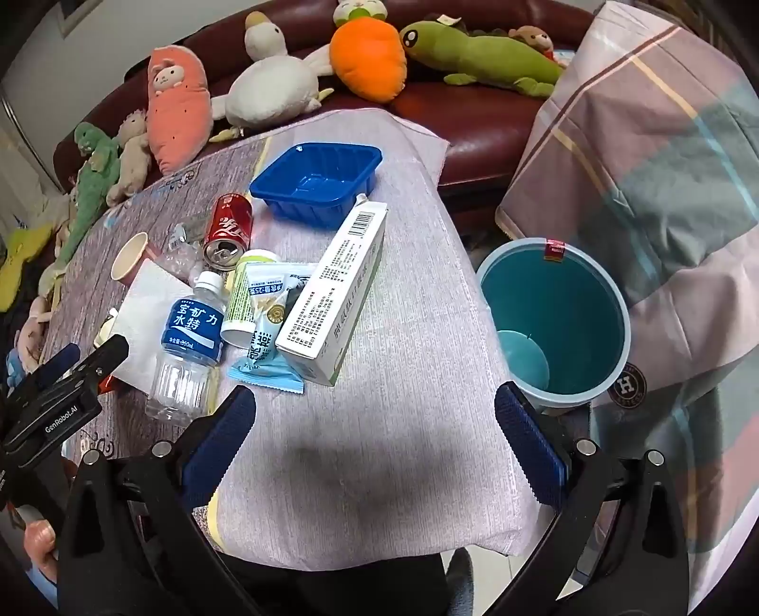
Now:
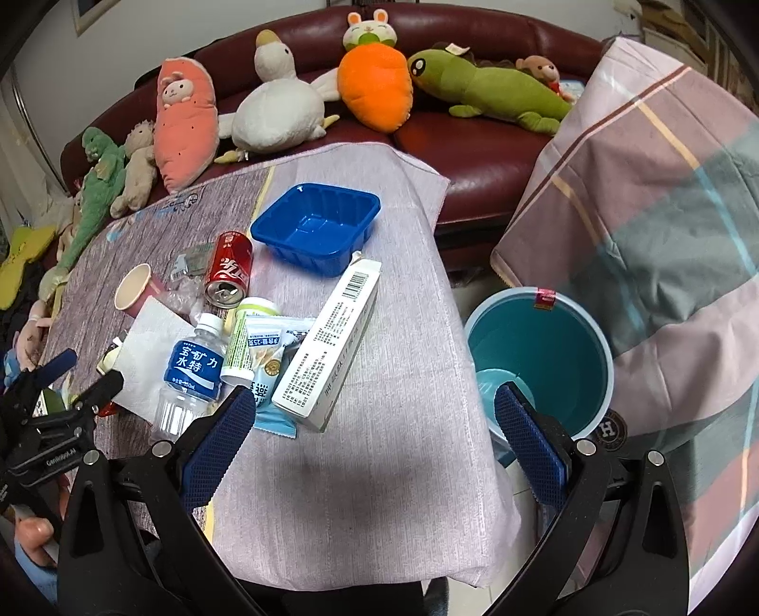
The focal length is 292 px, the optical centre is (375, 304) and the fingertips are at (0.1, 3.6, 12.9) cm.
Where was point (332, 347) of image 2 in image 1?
[340, 283]
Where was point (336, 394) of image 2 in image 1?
[346, 341]
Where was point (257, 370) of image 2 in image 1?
[259, 319]
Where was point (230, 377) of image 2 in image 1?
[231, 332]
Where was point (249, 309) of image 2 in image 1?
[250, 260]
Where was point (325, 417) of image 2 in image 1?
[335, 366]
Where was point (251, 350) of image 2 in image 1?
[252, 300]
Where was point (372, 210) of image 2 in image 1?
[373, 160]
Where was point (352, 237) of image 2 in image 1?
[355, 184]
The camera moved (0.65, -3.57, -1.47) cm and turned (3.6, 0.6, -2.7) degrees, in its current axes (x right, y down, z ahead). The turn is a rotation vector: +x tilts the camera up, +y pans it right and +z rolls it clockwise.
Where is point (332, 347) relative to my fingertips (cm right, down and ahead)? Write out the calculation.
In image 1: (340, 283)
Lens distortion: small
Without the rotation = (340, 283) rotated by (-3.6, -0.6, 2.7) degrees = (338, 300)
Shift in y = 300 - 347 = -47 px
Pixels from centre = 300 - 304 = -4 px
Depth = (focal length × move down - pixels from centre × move ahead) / shift = (292 × (-3.57) - (-4) × (-1.47)) / (-47) = (-1042.44 - 5.88) / (-47) = -1048.32 / (-47) = 22.3 cm
Right of the camera = (x - centre x) × depth / focal length = (332 - 375) × 22.3 / 292 = -3.3 cm
Down from the camera = (y - centre y) × depth / focal length = (347 - 304) × 22.3 / 292 = 3.3 cm
From the fingertips = (right, down, depth) - fingertips = (-3.3, 3.3, 22.3) - (0.1, 3.6, 12.9) = (-3.4, -0.3, 9.4) cm
Would the fingertips close on that exact spot? no
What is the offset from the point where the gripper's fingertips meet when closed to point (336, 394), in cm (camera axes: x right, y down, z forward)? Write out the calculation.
In image 1: (346, 341)
Lens distortion: too large to triangulate
Estimated depth ≈ 25.1 cm
Right of the camera ≈ -3.5 cm
Down from the camera ≈ 8.1 cm
From the fingertips = (right, down, depth) - fingertips = (-3.5, 8.1, 25.1) - (0.1, 3.6, 12.9) = (-3.6, 4.5, 12.2) cm
Would the fingertips close on that exact spot? no
